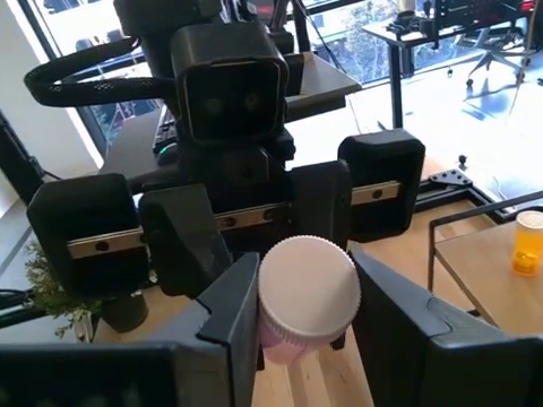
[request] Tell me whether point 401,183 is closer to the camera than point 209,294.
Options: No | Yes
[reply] No
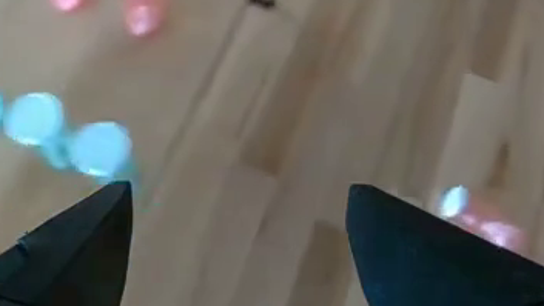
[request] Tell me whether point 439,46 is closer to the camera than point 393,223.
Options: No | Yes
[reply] No
